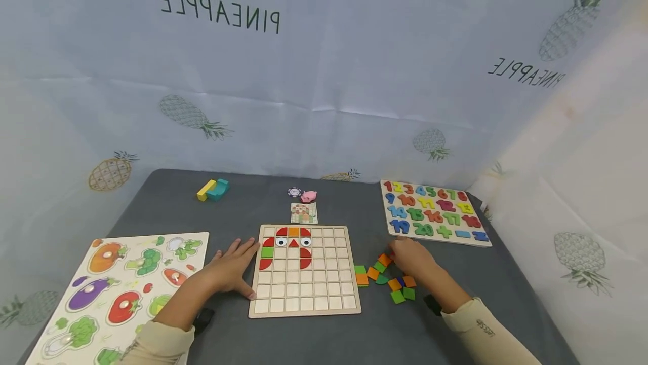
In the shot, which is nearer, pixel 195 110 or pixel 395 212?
pixel 195 110

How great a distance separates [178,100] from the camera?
49.8 centimetres

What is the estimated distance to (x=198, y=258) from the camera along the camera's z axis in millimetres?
502

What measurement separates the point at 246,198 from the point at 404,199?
1.548 ft

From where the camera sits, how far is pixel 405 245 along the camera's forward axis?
1.625 feet

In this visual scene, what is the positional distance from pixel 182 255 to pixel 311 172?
0.409 m

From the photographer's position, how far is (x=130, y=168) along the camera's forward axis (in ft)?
2.078

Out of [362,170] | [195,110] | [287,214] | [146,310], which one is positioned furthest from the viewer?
[362,170]

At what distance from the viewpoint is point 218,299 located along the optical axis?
446mm

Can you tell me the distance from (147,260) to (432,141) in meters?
0.756

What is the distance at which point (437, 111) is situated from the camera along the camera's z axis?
1.879 ft

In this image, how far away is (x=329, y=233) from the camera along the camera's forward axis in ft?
1.956

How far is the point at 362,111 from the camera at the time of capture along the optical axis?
21.96 inches

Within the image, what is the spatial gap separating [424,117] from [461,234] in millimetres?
378

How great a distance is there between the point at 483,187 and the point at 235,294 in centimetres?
83.1

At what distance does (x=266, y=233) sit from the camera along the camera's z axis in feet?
1.875

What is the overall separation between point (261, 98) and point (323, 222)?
1.201ft

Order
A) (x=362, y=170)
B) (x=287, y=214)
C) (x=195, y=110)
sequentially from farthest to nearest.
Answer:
(x=362, y=170)
(x=287, y=214)
(x=195, y=110)

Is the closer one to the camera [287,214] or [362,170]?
[287,214]

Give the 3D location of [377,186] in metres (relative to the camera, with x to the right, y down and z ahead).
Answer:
(0.172, 0.015, 0.766)

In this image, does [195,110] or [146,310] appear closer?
[146,310]

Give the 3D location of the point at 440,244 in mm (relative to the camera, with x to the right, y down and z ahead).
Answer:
(319, 191, 644)

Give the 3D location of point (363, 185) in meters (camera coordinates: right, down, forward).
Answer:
(0.128, 0.014, 0.757)
